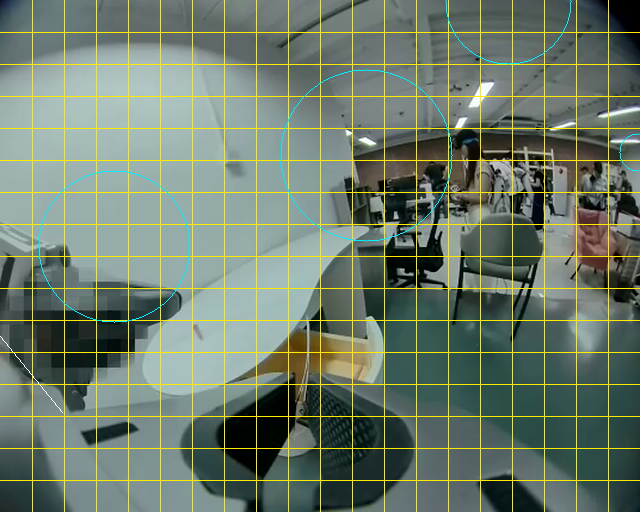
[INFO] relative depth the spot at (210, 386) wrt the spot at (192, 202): -48.0 centimetres
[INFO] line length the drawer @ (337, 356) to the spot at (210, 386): 35.9 centimetres
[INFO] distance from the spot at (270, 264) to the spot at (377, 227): 178.8 centimetres
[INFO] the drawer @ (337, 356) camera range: 48.7 centimetres
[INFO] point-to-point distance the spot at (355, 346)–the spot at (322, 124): 204.6 centimetres
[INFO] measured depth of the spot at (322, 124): 171.4 centimetres
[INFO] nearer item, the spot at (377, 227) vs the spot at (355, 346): the spot at (355, 346)
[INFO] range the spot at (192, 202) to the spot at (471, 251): 144.5 centimetres
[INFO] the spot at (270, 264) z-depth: 79.9 centimetres
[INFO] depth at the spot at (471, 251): 88.0 centimetres
